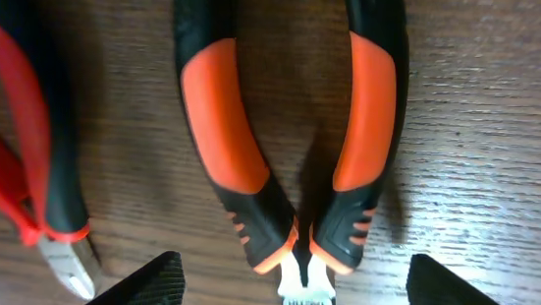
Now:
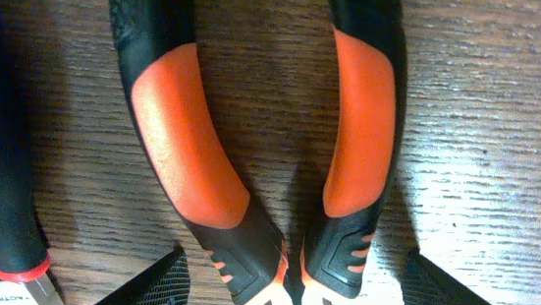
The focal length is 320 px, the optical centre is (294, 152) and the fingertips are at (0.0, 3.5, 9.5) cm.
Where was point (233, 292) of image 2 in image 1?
[248, 253]
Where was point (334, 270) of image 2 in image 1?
[337, 240]
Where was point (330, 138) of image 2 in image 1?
[340, 120]
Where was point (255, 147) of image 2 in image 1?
[277, 126]
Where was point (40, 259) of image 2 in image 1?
[82, 224]
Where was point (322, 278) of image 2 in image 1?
[327, 247]
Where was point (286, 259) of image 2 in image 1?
[293, 228]
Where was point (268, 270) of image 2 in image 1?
[280, 234]
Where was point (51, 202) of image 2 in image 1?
[90, 178]
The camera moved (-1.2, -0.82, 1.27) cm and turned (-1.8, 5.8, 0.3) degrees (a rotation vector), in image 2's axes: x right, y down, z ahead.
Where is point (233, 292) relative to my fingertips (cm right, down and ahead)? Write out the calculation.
In image 1: (248, 253)
Lens distortion: small
Corrected for the turn = (248, 253) rotated by (1.8, -5.8, -0.3) degrees = (215, 244)
Disparity in y = 244 − 292 = -48 px
Pixels from centre = 244 − 152 = 92 px
Depth = (focal length × move down − pixels from centre × move ahead) ÷ disparity = (320 × (-0.82) − 92 × 1.27) ÷ (-48) = (-262.4 − 116.84) ÷ (-48) = -379.24 ÷ (-48) = 7.9 cm
Right of the camera = (x − centre x) × depth ÷ focal length = (233 − 294) × 7.9 ÷ 320 = -1.5 cm
Down from the camera = (y − centre y) × depth ÷ focal length = (292 − 152) × 7.9 ÷ 320 = 3.5 cm
Offset = (right, down, depth) − fingertips = (-1.5, 3.5, 7.9) − (0.0, 3.5, 9.5) = (-1.5, 0.0, -1.6) cm
Between the fingers? yes
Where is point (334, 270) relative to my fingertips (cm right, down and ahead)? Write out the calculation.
In image 1: (337, 240)
Lens distortion: small
Corrected for the turn = (337, 240) rotated by (1.8, -5.8, -0.3) degrees = (305, 228)
Disparity in y = 228 − 270 = -42 px
Pixels from centre = 228 − 152 = 76 px
Depth = (focal length × move down − pixels from centre × move ahead) ÷ disparity = (320 × (-0.82) − 76 × 1.27) ÷ (-42) = (-262.4 − 96.52) ÷ (-42) = -358.92 ÷ (-42) = 8.5 cm
Right of the camera = (x − centre x) × depth ÷ focal length = (334 − 294) × 8.5 ÷ 320 = 1.1 cm
Down from the camera = (y − centre y) × depth ÷ focal length = (270 − 152) × 8.5 ÷ 320 = 3.1 cm
Offset = (right, down, depth) − fingertips = (1.1, 3.1, 8.5) − (0.0, 3.5, 9.5) = (1.1, -0.4, -1.0) cm
Between the fingers? yes
